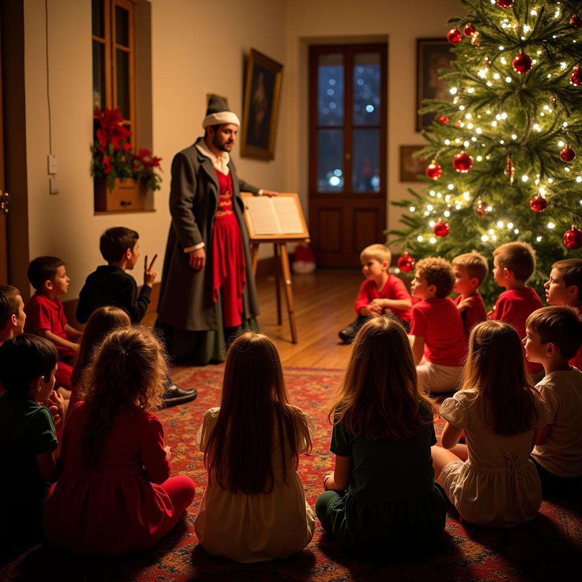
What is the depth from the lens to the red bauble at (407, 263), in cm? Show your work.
Edges: (405, 251), (405, 273)
True span parallel to the image plane ≈ 13.7 cm
Span in the image = 273 - 251 = 22 px
Focal length ≈ 770 px
Depth = focal length × true span / span in the image = 770 × 13.7 / 22 = 479.5 cm
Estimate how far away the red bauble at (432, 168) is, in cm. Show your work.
Edges: (433, 160), (433, 180)
True span parallel to the image plane ≈ 12.0 cm
Span in the image = 180 - 160 = 20 px
Depth = focal length × true span / span in the image = 770 × 12.0 / 20 = 462.0 cm
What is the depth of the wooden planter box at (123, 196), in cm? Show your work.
Edges: (93, 196), (153, 196)
True span parallel to the image plane ≈ 44.3 cm
Span in the image = 153 - 93 = 60 px
Depth = focal length × true span / span in the image = 770 × 44.3 / 60 = 568.5 cm
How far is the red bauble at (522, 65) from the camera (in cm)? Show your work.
Edges: (521, 52), (521, 74)
True span parallel to the image plane ≈ 11.5 cm
Span in the image = 74 - 52 = 22 px
Depth = focal length × true span / span in the image = 770 × 11.5 / 22 = 402.5 cm
